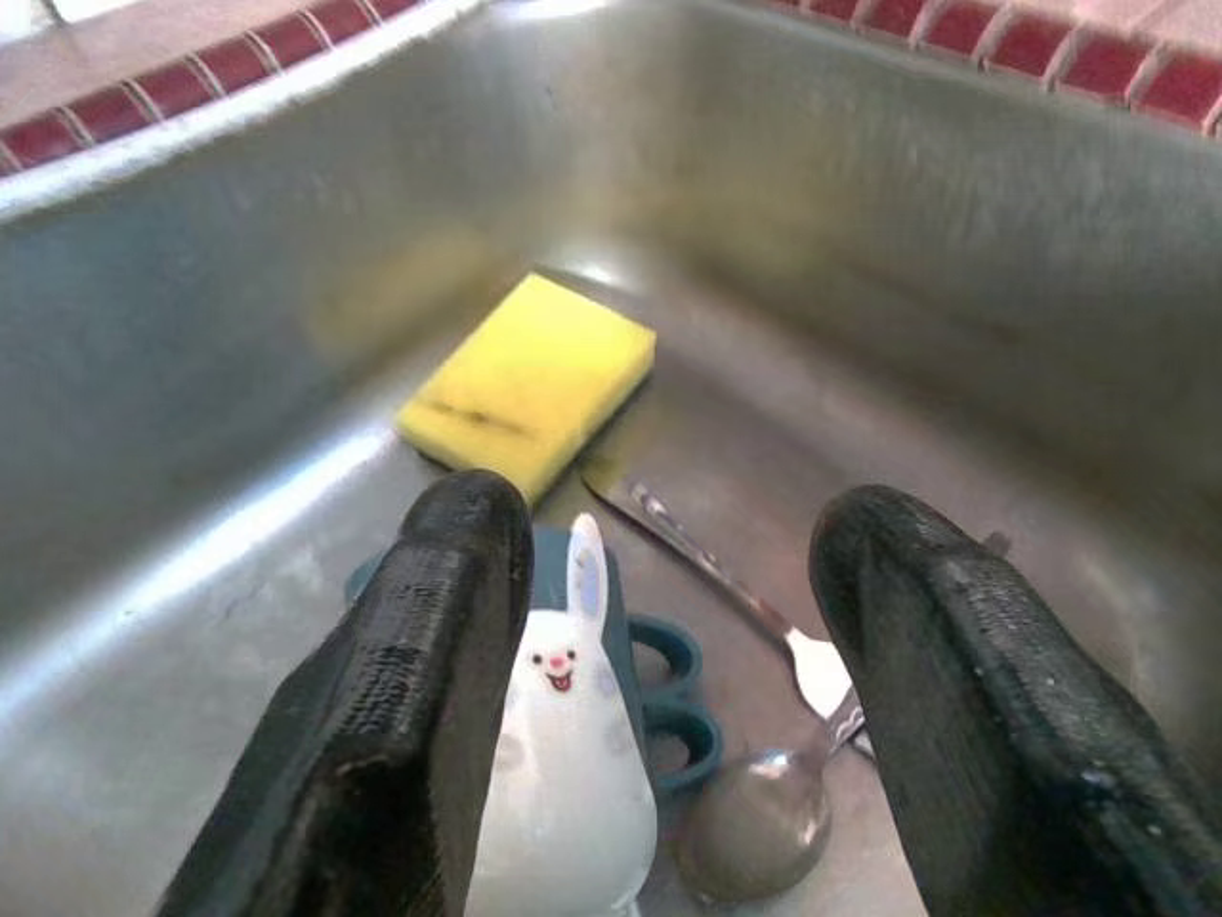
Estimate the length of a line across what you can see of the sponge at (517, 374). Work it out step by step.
True size ≈ 6.6 cm
Endpoints: (472, 335), (589, 437)
Size in pixels = sqrt((589 - 472)^2 + (437 - 335)^2) = 155 px
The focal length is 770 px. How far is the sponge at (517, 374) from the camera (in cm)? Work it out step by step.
Depth = focal length * true size / size in pixels = 770 * 6.6 / 155 = 32.8 cm
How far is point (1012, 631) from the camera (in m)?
0.065
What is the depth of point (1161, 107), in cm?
18.2
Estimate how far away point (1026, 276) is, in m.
0.227
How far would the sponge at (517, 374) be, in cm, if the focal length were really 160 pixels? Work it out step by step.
Depth = focal length * true size / size in pixels = 160 * 6.6 / 155 = 6.8 cm
